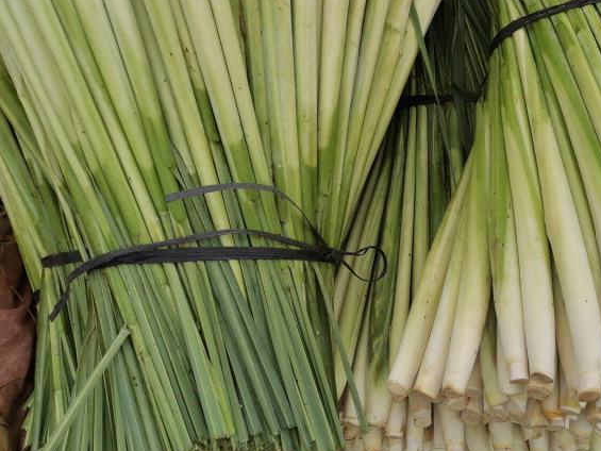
The black plastic strap at (217, 253) is how far from the camera? Answer in a sentence.
The depth of the black plastic strap at (217, 253) is 76.1 cm.

